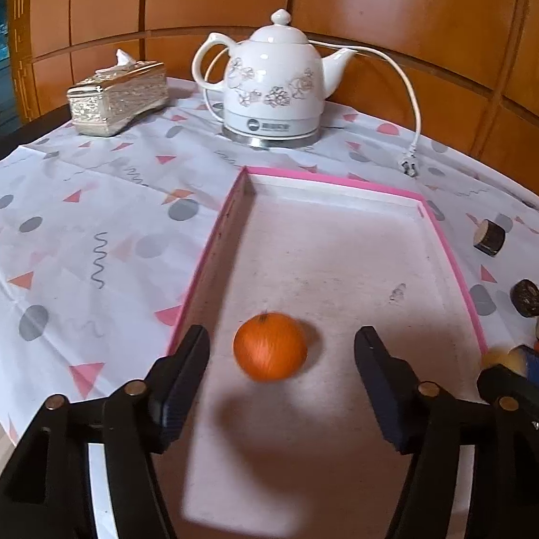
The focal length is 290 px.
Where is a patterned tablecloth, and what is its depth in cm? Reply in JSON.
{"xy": [70, 230], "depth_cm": 23.2}
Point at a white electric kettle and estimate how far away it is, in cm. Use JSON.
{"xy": [274, 97], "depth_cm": 33.5}
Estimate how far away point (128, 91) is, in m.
0.390
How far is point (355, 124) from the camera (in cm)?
44.0
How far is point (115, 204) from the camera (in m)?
0.266
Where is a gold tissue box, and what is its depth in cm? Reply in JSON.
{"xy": [117, 99], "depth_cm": 37.7}
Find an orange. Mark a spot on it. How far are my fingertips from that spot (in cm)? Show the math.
Where the fingertips would meet: pixel (279, 328), depth: about 13.1 cm
Orange: pixel (269, 352), depth: about 13.7 cm
Forward = object depth - fingertip depth = 13.7 - 13.1 = 0.6 cm
Right of the fingertips: about -0.5 cm
Down from the fingertips: about 1.4 cm
Distance = sqrt(forward^2 + right^2 + down^2) = sqrt(0.6^2 + (-0.5)^2 + 1.4^2) = 1.6 cm
